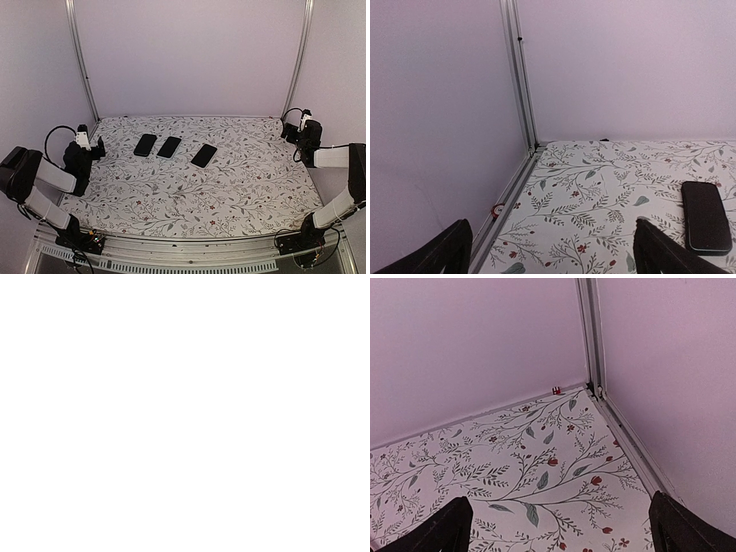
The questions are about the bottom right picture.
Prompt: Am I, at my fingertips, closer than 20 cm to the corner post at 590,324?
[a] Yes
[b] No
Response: b

